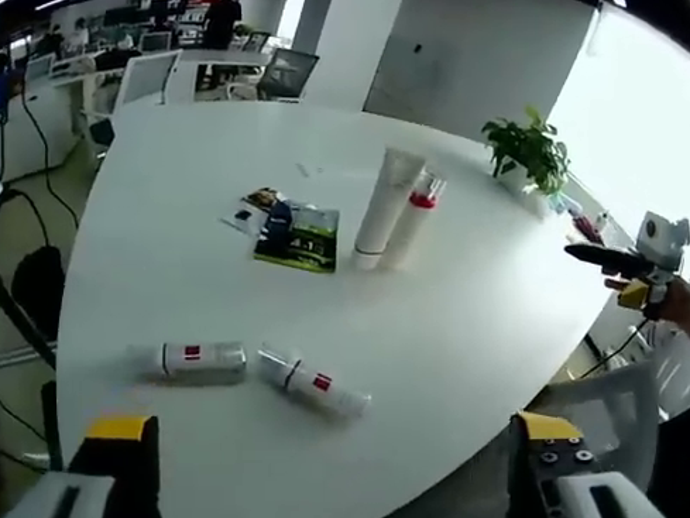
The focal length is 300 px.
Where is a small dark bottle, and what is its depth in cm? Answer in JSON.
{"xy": [278, 225], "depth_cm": 45.4}
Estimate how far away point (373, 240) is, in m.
0.399
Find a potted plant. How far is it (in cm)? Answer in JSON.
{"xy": [528, 153], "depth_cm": 84.9}
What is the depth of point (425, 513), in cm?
22.7
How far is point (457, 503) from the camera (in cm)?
23.6
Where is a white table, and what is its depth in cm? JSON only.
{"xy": [471, 328], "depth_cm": 41.9}
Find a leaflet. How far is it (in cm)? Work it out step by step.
Position in the image: (304, 240)
Edges: (262, 227), (336, 244)
Apparent span = √((336 - 262)² + (244 - 227)²) = 76 px
True span ≈ 11.8 cm
Depth = focal length × true span / apparent span = 300 × 11.8 / 76 = 46.6 cm
